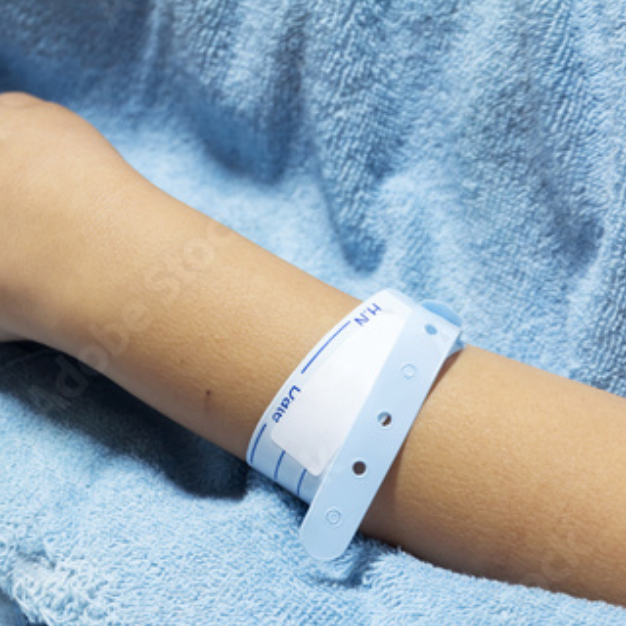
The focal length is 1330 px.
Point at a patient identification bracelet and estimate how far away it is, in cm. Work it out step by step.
Location: (353, 411)
Edge pixels: (300, 536), (415, 302)
Span in the image = √((415 - 300)² + (536 - 302)²) = 261 px
Real span ≈ 5.6 cm
Depth = focal length × real span / span in the image = 1330 × 5.6 / 261 = 28.5 cm
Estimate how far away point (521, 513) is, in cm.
28.1
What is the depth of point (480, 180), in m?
0.32
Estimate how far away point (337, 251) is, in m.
0.34
